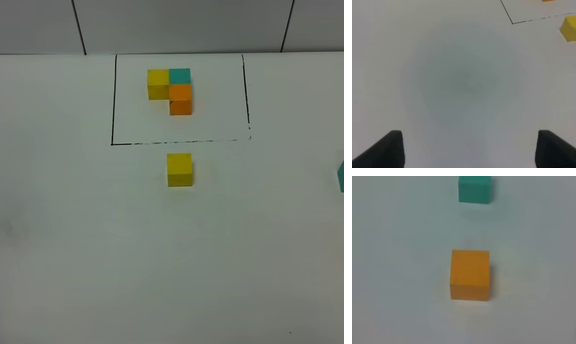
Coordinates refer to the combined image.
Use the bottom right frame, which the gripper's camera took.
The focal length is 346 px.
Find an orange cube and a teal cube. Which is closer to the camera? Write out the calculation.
Orange cube: at (470, 274), depth: about 35.4 cm
Teal cube: at (474, 181), depth: about 43.0 cm
Comparison: 35.4 < 43.0
Closer to the camera: orange cube
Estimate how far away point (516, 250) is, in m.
0.411
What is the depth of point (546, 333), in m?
0.349
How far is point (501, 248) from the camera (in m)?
0.414
